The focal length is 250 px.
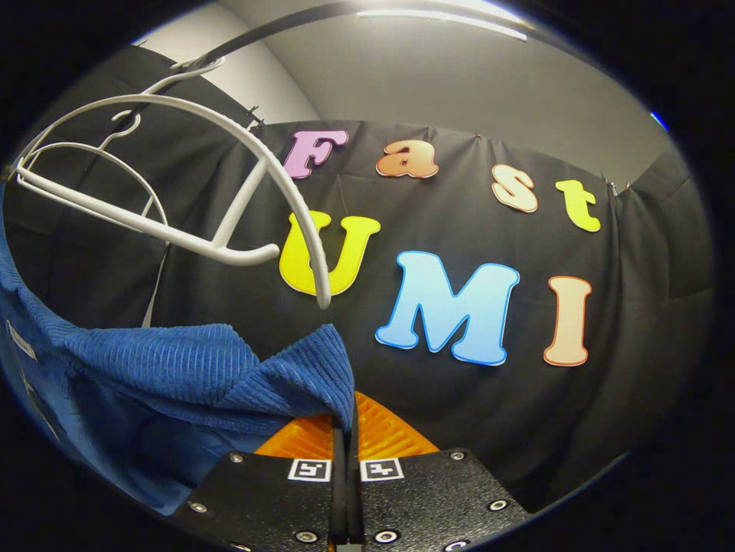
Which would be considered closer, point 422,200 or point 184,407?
point 184,407

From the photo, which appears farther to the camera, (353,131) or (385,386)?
(353,131)

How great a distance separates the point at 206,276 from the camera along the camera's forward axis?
0.759 meters

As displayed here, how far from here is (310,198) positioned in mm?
840

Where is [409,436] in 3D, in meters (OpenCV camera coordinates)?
(0.020, 0.077, 0.083)

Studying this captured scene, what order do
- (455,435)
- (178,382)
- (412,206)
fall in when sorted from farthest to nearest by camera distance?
(412,206), (455,435), (178,382)

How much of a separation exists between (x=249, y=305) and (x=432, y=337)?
1.866 ft

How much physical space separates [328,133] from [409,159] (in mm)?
401

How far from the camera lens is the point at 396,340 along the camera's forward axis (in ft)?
2.051

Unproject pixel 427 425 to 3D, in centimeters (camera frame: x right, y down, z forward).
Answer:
(17.1, 44.6, 52.9)

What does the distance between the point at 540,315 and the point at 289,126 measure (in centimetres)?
133.0

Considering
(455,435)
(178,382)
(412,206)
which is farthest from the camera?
(412,206)

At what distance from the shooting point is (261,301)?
0.716 m

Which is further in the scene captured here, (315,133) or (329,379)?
(315,133)

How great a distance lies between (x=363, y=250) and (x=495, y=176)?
1.890 feet

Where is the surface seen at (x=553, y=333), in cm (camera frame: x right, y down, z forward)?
(53.2, 17.7, 52.9)

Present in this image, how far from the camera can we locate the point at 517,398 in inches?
19.64

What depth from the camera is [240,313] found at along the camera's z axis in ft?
2.361

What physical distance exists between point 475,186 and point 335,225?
1.657 feet

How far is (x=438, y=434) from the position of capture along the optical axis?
0.513 m

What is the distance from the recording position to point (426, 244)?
0.701 m

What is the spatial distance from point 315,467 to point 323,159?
3.377ft

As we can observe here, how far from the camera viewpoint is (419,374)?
22.87 inches
